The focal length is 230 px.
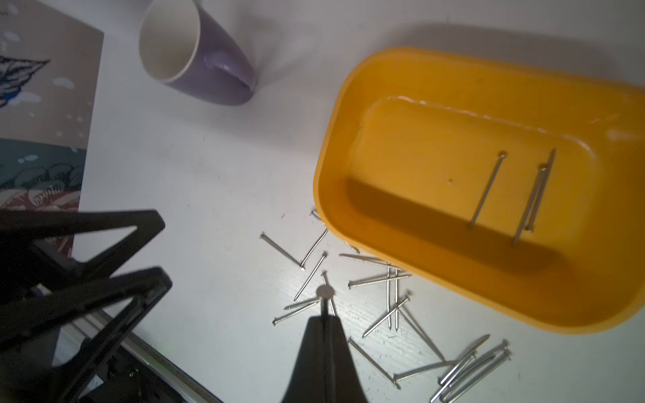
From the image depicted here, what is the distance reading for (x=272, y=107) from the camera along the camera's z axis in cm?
29.6

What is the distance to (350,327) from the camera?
273 millimetres

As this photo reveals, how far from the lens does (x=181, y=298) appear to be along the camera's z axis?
35.5 cm

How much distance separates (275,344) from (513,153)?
0.34m

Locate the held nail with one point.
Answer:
(325,293)

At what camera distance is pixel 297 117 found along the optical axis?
11.25 inches

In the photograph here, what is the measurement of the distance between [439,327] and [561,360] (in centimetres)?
10.5

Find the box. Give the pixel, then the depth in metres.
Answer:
[488,289], 0.187 metres

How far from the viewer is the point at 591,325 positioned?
0.15 metres

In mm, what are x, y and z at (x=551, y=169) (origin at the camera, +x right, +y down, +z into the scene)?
(210, -25, 208)

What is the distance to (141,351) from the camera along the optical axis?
1.255 ft

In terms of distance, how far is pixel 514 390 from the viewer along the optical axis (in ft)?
0.74

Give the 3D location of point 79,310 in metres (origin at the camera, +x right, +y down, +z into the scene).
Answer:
(-0.096, 0.041, 0.089)

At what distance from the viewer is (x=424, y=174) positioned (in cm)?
24.1

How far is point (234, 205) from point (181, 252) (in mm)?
123

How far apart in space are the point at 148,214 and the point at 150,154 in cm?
28.9

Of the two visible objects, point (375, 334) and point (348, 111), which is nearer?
point (348, 111)

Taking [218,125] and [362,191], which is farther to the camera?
[218,125]

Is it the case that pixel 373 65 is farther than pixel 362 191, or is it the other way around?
pixel 362 191
